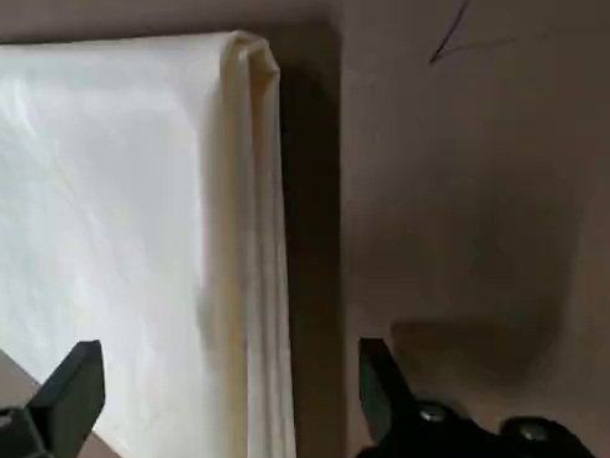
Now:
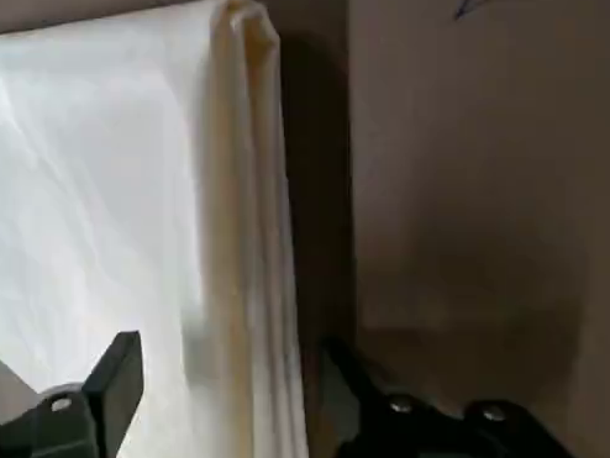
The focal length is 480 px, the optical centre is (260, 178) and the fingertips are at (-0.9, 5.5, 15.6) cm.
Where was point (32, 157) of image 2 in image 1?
[45, 160]
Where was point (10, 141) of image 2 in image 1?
[24, 144]
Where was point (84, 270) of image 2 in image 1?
[91, 267]
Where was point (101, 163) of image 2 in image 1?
[113, 169]
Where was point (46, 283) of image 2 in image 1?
[52, 277]
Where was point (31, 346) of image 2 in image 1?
[32, 335]
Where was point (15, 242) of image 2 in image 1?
[21, 238]
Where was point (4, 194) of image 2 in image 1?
[15, 192]
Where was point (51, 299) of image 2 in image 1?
[56, 292]
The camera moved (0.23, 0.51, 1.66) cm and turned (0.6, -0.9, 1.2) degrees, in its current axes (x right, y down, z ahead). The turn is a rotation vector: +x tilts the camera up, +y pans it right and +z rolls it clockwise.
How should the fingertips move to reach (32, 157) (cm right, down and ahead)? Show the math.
In image 1: (45, 160)
Lens distortion: small
Corrected for the turn = (45, 160) rotated by (-0.6, 0.9, -1.2) degrees = (54, 170)
Disparity in x = 54 − 32 = 22 px
Pixels from centre = 54 − 260 = -206 px
Depth = (focal length × move right − pixels from centre × move ahead) ÷ disparity = (480 × 0.23 − (-206) × 1.66) ÷ 22 = (110.4 − (-341.96)) ÷ 22 = 452.36 ÷ 22 = 20.6 cm
Right of the camera = (x − centre x) × depth ÷ focal length = (32 − 260) × 20.6 ÷ 480 = -9.8 cm
Down from the camera = (y − centre y) × depth ÷ focal length = (157 − 178) × 20.6 ÷ 480 = -0.9 cm
Offset = (right, down, depth) − fingertips = (-9.8, -0.9, 20.6) − (-0.9, 5.5, 15.6) = (-8.9, -6.4, 5.0) cm
Between the fingers? no
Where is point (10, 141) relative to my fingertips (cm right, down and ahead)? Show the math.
In image 1: (24, 144)
Lens distortion: small
Corrected for the turn = (24, 144) rotated by (-0.6, 0.9, -1.2) degrees = (33, 154)
Disparity in x = 33 − 10 = 23 px
Pixels from centre = 33 − 260 = -227 px
Depth = (focal length × move right − pixels from centre × move ahead) ÷ disparity = (480 × 0.23 − (-227) × 1.66) ÷ 23 = (110.4 − (-376.82)) ÷ 23 = 487.22 ÷ 23 = 21.2 cm
Right of the camera ≈ -11.2 cm
Down from the camera ≈ -1.7 cm
Offset = (right, down, depth) − fingertips = (-11.2, -1.7, 21.2) − (-0.9, 5.5, 15.6) = (-10.3, -7.2, 5.6) cm
Between the fingers? no
